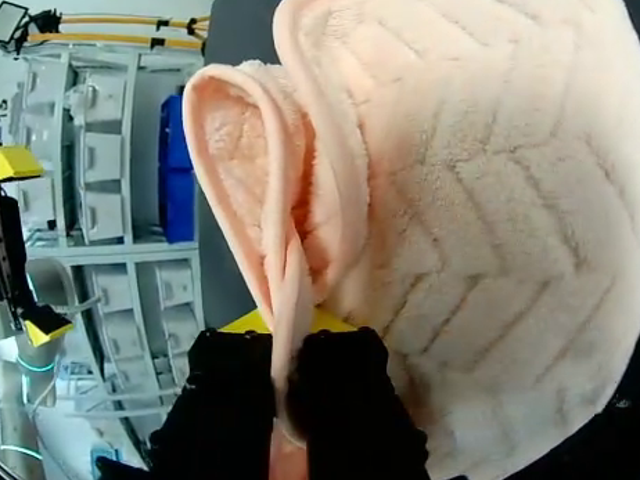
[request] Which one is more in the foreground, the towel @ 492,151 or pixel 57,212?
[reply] The towel @ 492,151.
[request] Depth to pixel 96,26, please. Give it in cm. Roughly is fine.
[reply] 100 centimeters.
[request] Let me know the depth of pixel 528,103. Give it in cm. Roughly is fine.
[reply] 7 centimeters.
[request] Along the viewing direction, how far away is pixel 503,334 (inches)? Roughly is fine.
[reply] 3 inches.
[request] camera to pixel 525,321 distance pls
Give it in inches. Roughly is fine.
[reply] 3 inches.
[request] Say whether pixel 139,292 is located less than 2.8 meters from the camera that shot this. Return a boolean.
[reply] True
